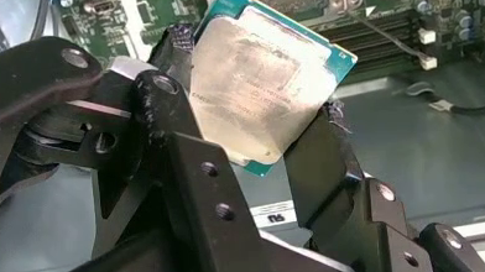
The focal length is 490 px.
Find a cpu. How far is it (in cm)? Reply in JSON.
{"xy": [259, 88], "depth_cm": 13.9}
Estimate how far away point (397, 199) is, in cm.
11.9
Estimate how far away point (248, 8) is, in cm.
13.3
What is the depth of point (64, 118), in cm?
10.0
